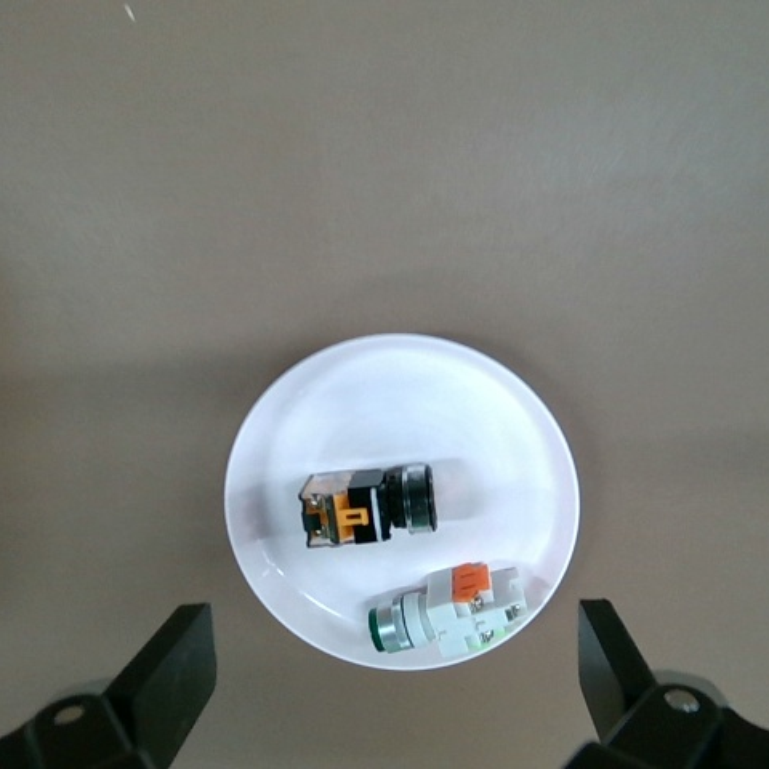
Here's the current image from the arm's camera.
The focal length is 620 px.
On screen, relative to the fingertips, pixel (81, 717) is lower.
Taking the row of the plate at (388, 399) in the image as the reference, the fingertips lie below it.
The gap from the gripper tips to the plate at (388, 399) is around 17.1 centimeters.
